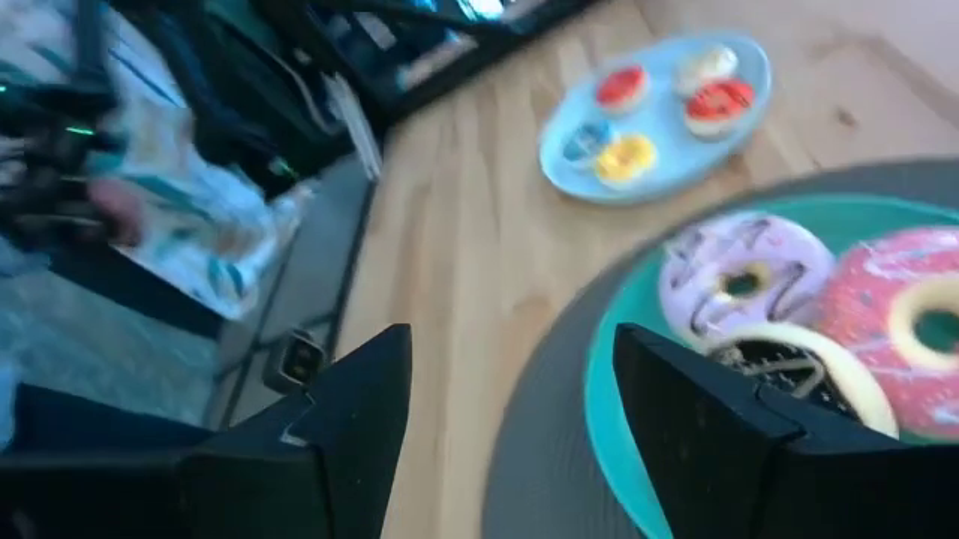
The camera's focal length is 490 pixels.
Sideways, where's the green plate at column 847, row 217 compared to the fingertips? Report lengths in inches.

Just about 7.0 inches to the right.

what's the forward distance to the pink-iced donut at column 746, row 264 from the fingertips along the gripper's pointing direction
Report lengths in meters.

Still 0.141 meters.

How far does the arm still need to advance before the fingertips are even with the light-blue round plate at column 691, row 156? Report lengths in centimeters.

That'd be 26.8 centimeters.

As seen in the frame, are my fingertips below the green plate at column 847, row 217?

Yes.

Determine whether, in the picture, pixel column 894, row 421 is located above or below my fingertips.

Pixel column 894, row 421 appears below the fingertips in the picture.

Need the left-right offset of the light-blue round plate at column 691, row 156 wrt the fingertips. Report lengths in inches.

Looks like 5.7 inches to the right.

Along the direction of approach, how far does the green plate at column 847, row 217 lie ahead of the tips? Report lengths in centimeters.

About 14.6 centimeters.

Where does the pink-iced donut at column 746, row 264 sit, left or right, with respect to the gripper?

Going by the photo, right.

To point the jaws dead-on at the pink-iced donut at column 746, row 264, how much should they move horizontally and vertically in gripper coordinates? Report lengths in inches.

Move 5.0 inches to the right and 1.2 inches down.

